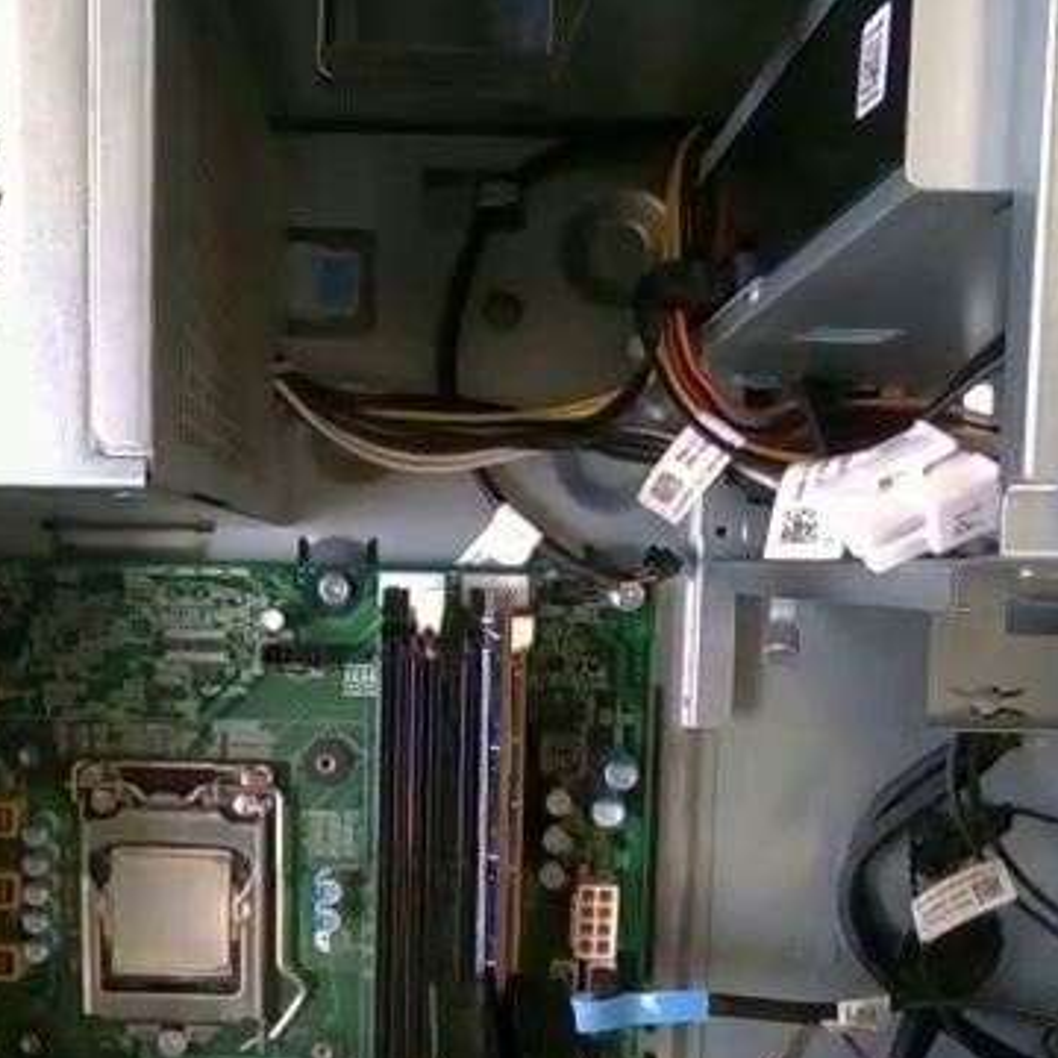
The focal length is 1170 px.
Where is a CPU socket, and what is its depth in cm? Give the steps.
Pixel: (180, 909)
Opposite edges: (177, 762), (177, 1024)
Size in the image = 1024 - 762 = 262 px
True size ≈ 6.7 cm
Depth = focal length · true size / size in the image = 1170 · 6.7 / 262 = 29.9 cm
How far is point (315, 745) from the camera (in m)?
0.291
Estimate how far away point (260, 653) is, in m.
0.290
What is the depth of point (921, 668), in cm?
30.6
